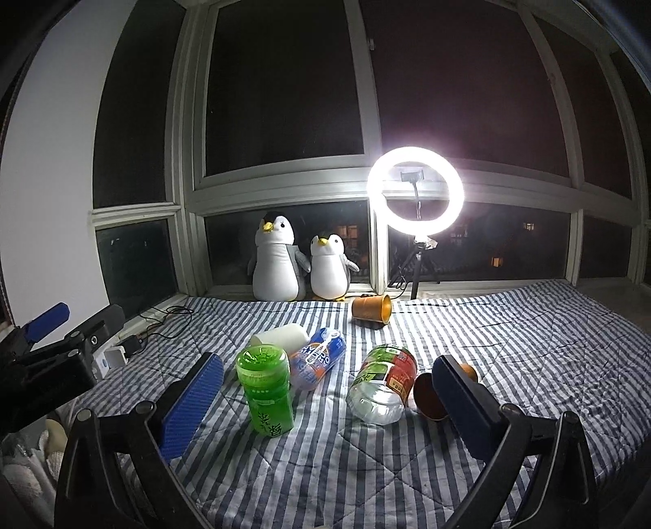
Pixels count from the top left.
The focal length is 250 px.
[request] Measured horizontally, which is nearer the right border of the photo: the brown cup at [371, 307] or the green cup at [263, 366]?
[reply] The brown cup
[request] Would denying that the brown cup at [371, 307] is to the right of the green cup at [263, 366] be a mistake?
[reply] Yes
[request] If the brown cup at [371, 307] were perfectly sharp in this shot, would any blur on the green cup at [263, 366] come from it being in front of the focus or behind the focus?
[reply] In front of the focus
